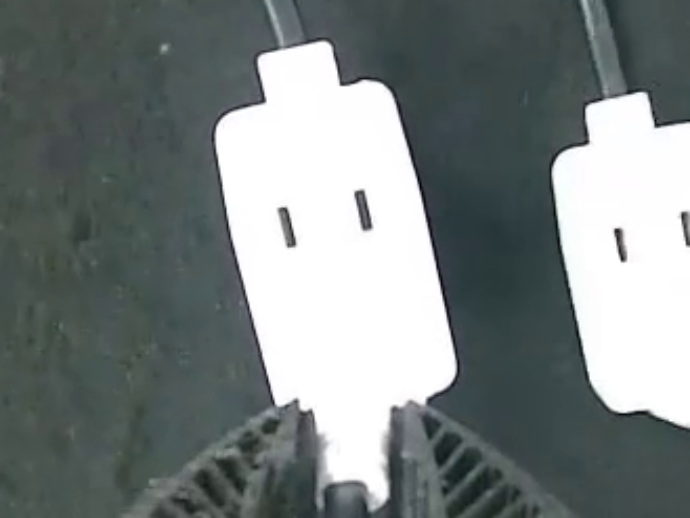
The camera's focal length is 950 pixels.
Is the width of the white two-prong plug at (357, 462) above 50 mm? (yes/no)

No

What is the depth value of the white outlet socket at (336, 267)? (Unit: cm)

It's roughly 14.0 cm from the lens.

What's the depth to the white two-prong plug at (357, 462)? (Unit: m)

Roughly 0.134 m.

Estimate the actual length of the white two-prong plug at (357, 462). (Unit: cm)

Roughly 6.2 cm.

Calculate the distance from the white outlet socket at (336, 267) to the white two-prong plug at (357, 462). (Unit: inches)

About 1.1 in.

